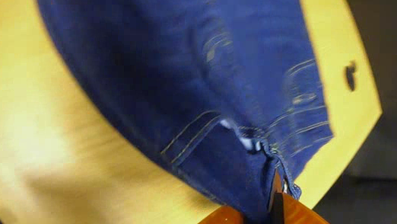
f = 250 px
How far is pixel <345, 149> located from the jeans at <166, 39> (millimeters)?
373 mm
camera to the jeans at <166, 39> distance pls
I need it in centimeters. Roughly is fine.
18 cm
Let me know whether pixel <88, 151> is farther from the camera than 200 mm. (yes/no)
no
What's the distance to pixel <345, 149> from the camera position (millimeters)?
373 mm
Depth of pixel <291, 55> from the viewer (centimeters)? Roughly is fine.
28 cm
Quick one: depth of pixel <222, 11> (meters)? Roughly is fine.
0.21 m
